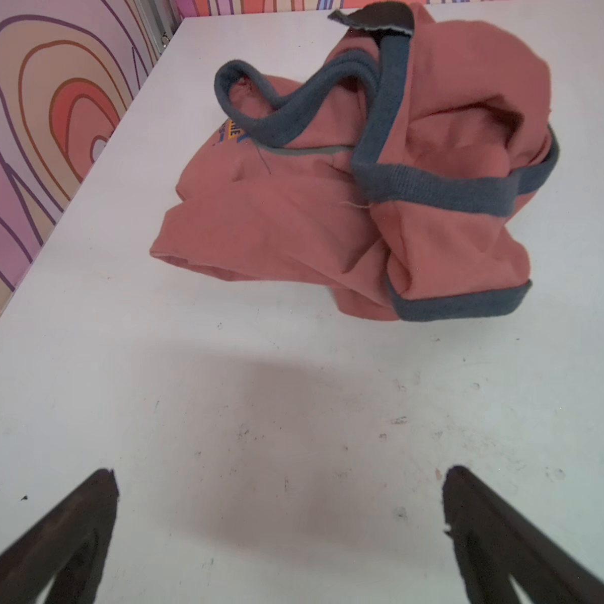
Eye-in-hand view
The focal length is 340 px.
(1) In which direction and by how much should the end effector translate sideways to align with the red garment near column 311, row 206 in centimeters? Just the number. Positive means right.
Solution: +2.0
(2) What's the approach-axis offset to the red garment near column 311, row 206 from the fingertips in centimeters? Just the number.
Solution: 12.1
